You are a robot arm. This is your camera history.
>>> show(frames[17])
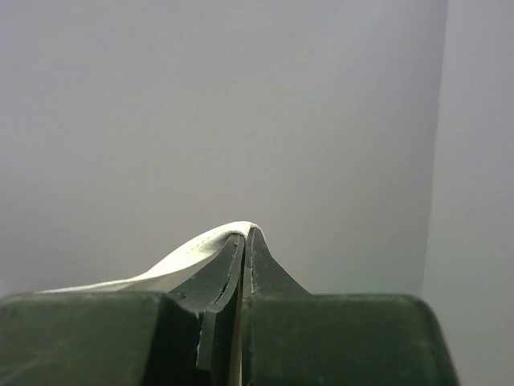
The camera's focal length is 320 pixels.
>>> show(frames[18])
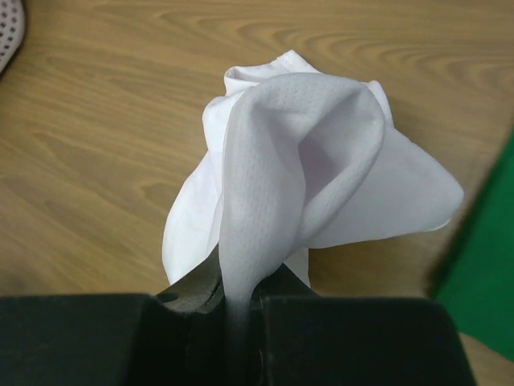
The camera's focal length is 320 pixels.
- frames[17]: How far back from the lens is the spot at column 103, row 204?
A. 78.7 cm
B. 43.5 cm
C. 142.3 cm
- A
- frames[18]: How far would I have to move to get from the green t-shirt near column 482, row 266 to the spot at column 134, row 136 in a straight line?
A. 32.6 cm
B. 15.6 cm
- A
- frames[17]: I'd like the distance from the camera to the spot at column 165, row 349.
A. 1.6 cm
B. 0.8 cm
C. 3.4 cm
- C
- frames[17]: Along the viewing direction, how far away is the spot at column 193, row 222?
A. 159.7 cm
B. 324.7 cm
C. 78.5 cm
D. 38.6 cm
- C
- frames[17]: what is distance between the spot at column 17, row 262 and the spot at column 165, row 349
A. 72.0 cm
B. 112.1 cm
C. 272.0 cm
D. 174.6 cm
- B
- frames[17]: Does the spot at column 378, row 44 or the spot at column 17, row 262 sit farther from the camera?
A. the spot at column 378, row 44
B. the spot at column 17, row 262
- B
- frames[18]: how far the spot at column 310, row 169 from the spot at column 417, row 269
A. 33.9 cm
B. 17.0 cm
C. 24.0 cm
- B
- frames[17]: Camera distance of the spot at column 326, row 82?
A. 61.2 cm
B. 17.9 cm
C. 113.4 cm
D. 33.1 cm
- A
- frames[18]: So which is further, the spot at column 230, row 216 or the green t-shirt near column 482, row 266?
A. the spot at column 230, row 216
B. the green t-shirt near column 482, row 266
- B
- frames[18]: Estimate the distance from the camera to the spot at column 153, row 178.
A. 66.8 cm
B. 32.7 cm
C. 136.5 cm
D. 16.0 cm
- B
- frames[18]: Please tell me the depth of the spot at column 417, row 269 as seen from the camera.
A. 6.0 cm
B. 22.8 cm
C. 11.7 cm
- B
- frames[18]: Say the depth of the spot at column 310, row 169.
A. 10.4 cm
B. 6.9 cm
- A
